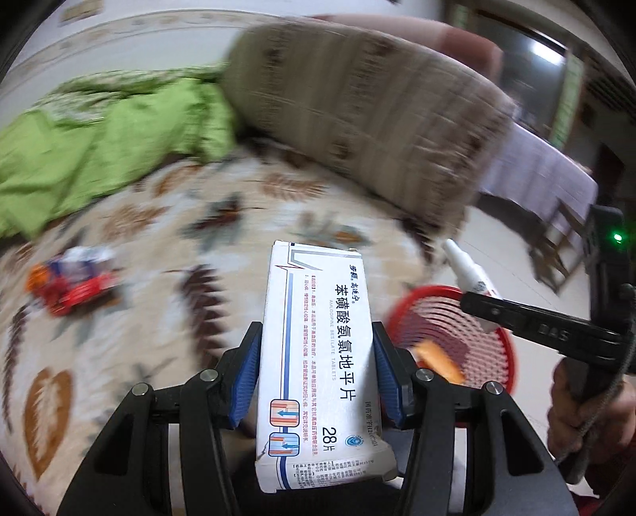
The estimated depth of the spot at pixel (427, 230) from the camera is 456 millimeters.
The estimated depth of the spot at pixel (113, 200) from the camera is 421 millimeters.
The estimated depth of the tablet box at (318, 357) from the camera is 99 millimeters.
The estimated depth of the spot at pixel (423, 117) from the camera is 345 millimeters.
